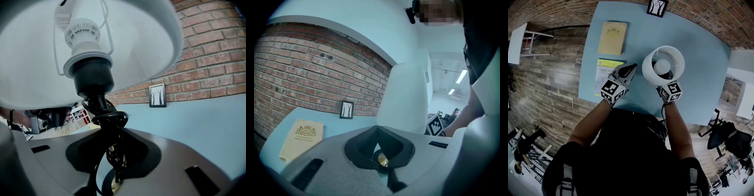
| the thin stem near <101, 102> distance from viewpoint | 88 mm |
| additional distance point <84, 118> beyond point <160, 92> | 1836 mm |
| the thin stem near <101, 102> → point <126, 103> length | 632 mm |
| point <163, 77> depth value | 398 mm |
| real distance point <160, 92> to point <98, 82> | 436 mm |
